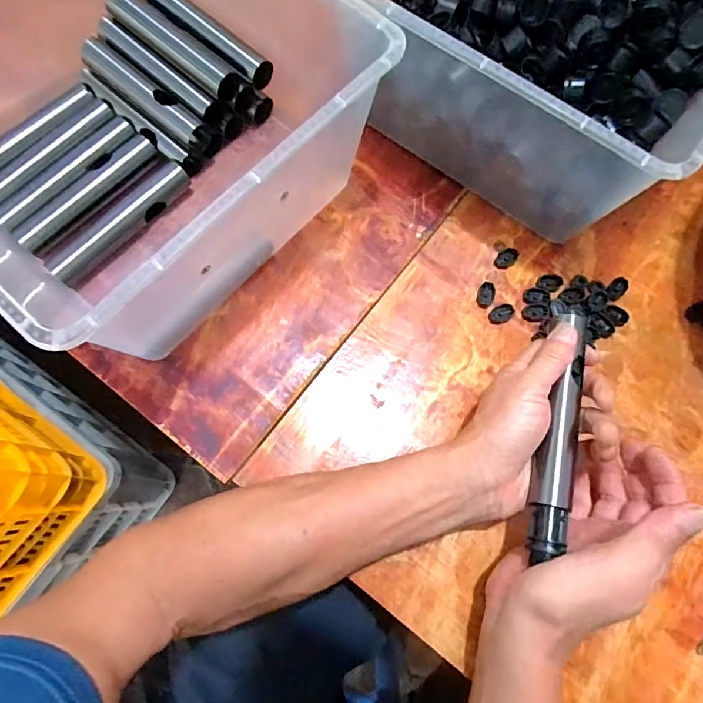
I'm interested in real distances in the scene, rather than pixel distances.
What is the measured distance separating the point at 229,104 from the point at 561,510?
0.420m

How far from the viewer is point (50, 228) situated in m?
0.398

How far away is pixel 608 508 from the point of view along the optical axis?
1.108 ft

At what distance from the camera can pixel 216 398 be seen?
15.10 inches

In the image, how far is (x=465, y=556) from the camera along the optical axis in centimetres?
35.5

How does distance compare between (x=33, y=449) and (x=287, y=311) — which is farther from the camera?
(x=33, y=449)

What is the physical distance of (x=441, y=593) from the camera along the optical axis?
0.345 metres

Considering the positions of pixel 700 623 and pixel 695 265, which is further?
pixel 695 265

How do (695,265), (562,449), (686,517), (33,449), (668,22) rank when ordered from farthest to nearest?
(33,449)
(695,265)
(668,22)
(562,449)
(686,517)

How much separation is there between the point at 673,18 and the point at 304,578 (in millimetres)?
522

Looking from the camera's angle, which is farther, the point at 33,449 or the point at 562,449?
the point at 33,449

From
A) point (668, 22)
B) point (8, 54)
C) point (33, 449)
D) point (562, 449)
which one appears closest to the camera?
point (562, 449)

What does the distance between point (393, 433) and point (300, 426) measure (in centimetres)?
7.7

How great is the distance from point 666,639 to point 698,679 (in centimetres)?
3.0

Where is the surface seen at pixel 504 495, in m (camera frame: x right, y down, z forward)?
(0.102, 0.096, 0.313)

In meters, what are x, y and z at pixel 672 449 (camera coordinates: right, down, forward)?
(0.261, 0.080, 0.383)

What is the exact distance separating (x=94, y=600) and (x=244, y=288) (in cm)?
24.9

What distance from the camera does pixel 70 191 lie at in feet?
1.334

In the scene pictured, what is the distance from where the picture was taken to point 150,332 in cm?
35.8

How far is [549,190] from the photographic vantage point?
384mm

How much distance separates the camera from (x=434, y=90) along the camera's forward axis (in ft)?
1.251

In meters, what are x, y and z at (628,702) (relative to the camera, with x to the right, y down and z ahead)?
(0.194, 0.246, 0.330)

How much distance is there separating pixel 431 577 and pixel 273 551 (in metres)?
0.126
